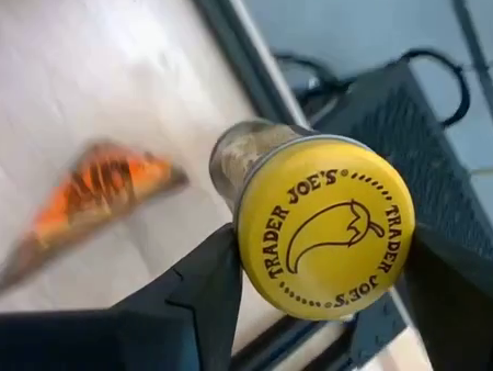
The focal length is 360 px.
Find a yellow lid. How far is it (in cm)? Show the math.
Pixel: (324, 224)
Opposite edges: (260, 292), (388, 163)
Size in pixels = √((388 - 260)² + (292 - 163)²) = 182 px
True size ≈ 4.5 cm
Distance = focal length · true size / size in pixels = 360 · 4.5 / 182 = 8.9 cm
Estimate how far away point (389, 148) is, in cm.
63.4
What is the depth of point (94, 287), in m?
0.245
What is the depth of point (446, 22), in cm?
128.6
